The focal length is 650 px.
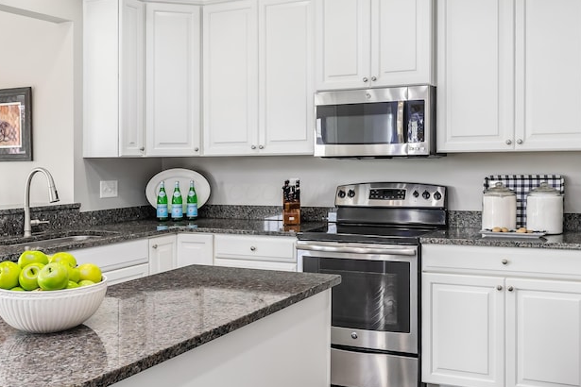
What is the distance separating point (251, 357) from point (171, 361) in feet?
1.21

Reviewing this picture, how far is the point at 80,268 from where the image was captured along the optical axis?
4.84 ft

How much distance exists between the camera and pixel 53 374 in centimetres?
115

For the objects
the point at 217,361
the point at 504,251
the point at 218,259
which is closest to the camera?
the point at 217,361

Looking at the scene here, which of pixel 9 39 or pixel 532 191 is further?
pixel 9 39

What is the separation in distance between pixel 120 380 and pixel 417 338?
90.5 inches

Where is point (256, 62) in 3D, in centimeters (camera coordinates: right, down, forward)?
(-21, -79, 392)

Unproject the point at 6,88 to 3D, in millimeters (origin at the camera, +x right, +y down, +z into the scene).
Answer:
(-1816, -673, 4129)

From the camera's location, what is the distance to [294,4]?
3.81 meters

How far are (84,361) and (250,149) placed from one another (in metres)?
2.80

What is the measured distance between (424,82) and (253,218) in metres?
1.52

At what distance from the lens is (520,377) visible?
10.2 feet

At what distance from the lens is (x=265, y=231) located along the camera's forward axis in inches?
143

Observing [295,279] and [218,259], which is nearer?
[295,279]

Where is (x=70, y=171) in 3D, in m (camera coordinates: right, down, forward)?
(-1.33, -0.13, 3.91)

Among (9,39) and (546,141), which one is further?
(9,39)

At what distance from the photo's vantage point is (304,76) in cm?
380

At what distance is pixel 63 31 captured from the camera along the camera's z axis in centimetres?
389

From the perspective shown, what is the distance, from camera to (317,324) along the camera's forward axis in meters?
2.10

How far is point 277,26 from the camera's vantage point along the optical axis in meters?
3.86

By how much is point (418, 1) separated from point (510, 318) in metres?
1.70

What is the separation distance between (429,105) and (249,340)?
208 cm

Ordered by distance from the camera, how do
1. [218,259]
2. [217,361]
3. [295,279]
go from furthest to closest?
1. [218,259]
2. [295,279]
3. [217,361]
